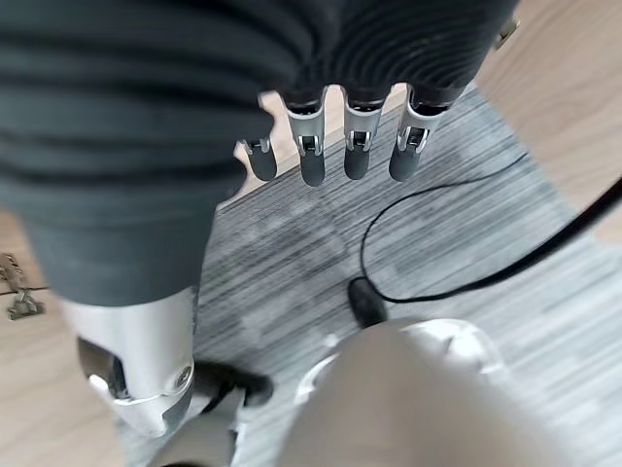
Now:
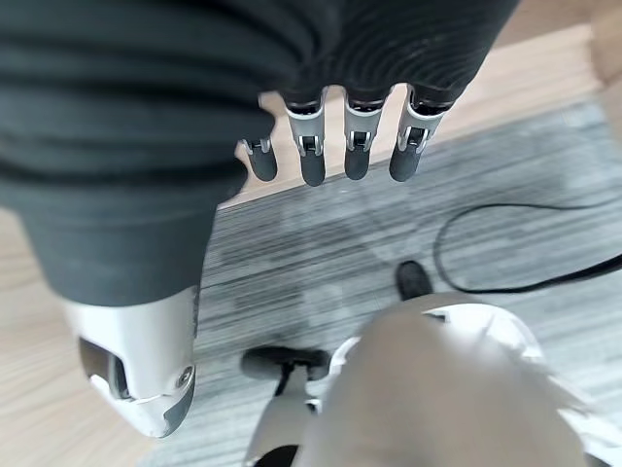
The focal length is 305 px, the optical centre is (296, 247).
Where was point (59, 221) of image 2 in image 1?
on the gripper
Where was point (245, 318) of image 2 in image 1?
hidden
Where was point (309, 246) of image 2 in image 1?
[231, 270]
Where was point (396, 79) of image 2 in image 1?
on the gripper
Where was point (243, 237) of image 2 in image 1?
hidden
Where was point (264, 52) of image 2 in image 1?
on the gripper
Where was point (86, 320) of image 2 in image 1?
on the gripper
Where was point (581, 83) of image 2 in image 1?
hidden
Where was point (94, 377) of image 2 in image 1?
on the gripper
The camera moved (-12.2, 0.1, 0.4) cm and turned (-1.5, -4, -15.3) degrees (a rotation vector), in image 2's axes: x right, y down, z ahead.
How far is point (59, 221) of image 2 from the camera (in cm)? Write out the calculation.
Match in image 1: it moves with the camera, so can't triangulate
Depth ≈ 5.0 cm
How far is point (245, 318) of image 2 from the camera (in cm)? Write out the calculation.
Match in image 1: hidden, so can't triangulate
Depth ≈ 64.5 cm
